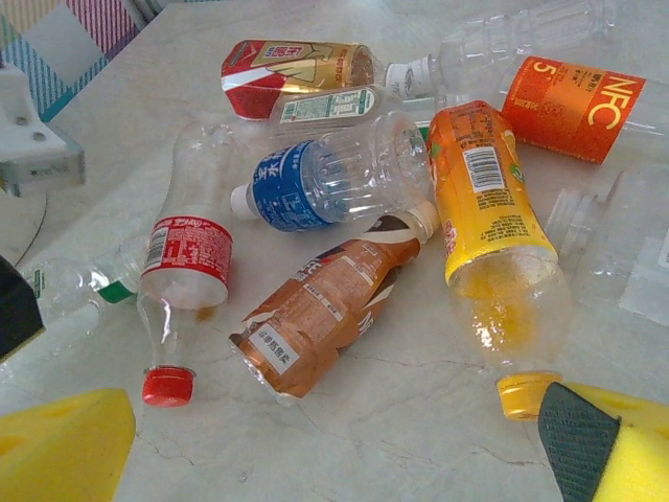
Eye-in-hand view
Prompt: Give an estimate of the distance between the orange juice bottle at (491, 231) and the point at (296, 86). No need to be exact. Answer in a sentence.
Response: The distance separating the orange juice bottle at (491, 231) and the point at (296, 86) is roughly 9 inches.

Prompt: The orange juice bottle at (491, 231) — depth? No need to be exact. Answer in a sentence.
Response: The depth at the orange juice bottle at (491, 231) is 9 inches.

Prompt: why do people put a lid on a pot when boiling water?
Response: it traps the heat so the water boils faster.

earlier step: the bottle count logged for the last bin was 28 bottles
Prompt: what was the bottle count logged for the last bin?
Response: 28 bottles

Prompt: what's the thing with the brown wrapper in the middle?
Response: it's a plastic drink bottle lying on its side.

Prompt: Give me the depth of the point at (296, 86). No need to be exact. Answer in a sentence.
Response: In this image, the depth of the point at (296, 86) is roughly 15 inches.

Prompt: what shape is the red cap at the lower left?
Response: it's a short, round cylinder.

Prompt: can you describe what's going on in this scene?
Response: a bunch of plastic drink bottles are lying in a jumble on a pale, marbled surface. some are clear and others have colourful labels, and yellow and black gripper parts poke in at the bottom corners.

